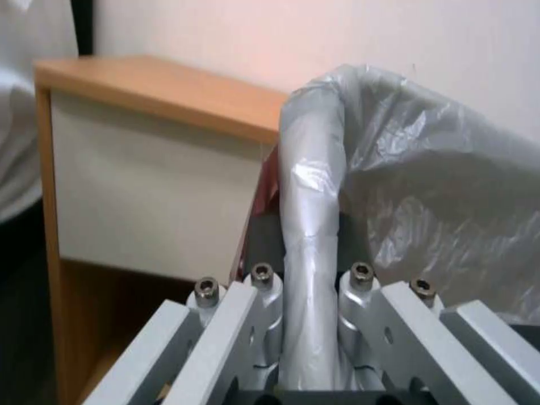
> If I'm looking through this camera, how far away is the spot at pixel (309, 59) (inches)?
23.7
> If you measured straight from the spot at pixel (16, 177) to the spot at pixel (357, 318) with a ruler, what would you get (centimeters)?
42.6
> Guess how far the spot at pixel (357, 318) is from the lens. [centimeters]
9.0
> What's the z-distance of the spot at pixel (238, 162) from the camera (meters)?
0.302
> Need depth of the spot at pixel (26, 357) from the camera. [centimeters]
51.6
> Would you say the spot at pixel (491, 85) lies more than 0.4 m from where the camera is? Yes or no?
yes
